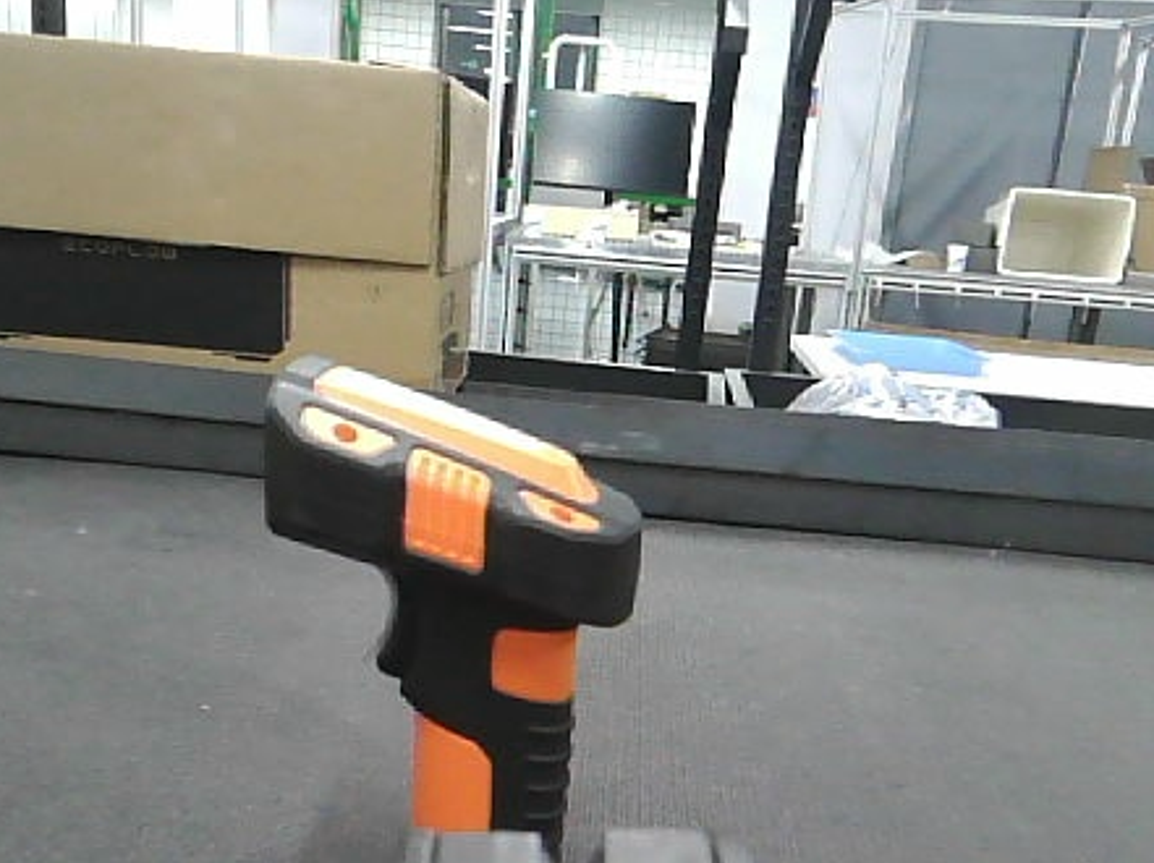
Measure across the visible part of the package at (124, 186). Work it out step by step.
Actual size: about 21.3 cm
Opposite edges: (110, 353), (137, 48)
Size in the image = sqrt((137 - 110)^2 + (353 - 48)^2) = 306 px
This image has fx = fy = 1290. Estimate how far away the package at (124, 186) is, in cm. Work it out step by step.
Distance = focal length * actual size / size in the image = 1290 * 21.3 / 306 = 89.8 cm
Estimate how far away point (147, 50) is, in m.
0.89
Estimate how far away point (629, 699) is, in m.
0.62
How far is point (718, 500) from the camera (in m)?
0.93
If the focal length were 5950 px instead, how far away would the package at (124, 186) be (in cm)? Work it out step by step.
Distance = focal length * actual size / size in the image = 5950 * 21.3 / 306 = 414.2 cm
